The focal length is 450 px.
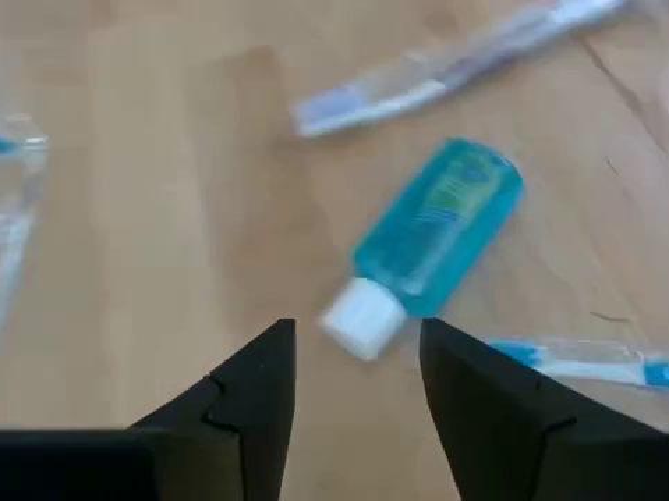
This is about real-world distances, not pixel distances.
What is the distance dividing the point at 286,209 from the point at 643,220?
0.451 feet

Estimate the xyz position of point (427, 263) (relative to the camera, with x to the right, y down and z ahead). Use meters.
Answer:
(0.031, 0.004, 0.153)

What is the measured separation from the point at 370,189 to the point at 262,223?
1.83 inches

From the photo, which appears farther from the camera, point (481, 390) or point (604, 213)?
point (604, 213)

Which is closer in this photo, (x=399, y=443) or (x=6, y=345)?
(x=399, y=443)

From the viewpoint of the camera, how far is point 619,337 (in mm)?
157

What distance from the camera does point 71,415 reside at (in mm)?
156

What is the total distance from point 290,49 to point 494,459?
210mm

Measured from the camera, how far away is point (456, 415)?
0.08 m

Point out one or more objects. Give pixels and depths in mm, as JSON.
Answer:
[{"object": "small blue bottle", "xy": [436, 228], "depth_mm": 157}]

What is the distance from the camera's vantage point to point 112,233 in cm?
18.7

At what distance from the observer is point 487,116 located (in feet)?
0.66

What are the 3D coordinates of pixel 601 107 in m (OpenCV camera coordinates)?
(0.114, -0.061, 0.198)

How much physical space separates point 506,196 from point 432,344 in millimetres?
90

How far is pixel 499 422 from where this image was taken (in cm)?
6.9

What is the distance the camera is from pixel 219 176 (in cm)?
19.6

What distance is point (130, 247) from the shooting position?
0.603 ft

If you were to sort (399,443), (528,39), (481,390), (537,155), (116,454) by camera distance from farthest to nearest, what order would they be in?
(528,39), (537,155), (399,443), (481,390), (116,454)
